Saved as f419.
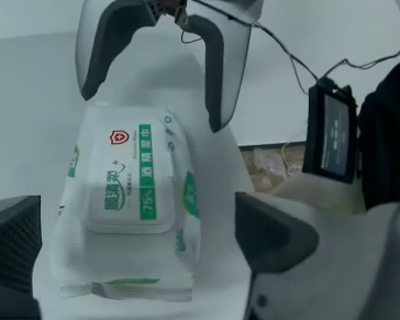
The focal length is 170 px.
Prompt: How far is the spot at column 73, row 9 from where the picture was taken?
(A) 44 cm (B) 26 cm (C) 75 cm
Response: (B)

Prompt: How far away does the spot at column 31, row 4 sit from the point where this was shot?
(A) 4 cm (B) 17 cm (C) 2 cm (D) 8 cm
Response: (B)

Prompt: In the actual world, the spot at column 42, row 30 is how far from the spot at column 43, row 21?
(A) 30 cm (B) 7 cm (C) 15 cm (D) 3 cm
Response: (D)

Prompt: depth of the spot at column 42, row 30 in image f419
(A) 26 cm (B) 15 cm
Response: (A)

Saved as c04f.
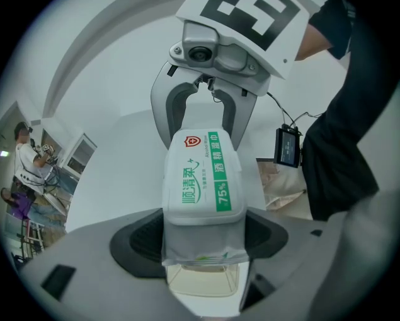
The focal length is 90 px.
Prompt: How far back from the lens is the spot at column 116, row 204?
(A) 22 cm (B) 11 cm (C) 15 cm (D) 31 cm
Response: (D)

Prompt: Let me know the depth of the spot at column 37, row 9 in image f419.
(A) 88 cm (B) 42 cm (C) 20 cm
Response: (C)

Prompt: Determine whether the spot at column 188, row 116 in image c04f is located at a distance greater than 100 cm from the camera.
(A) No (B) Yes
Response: (A)

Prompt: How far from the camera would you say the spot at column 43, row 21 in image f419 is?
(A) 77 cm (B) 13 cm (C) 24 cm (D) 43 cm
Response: (C)

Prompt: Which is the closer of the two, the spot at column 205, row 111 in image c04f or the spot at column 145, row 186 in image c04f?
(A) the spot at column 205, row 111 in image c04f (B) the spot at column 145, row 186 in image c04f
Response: (B)

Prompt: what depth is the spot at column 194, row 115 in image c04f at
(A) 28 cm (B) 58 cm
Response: (B)

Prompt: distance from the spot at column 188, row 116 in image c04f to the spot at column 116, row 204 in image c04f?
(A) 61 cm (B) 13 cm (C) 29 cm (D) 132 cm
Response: (A)

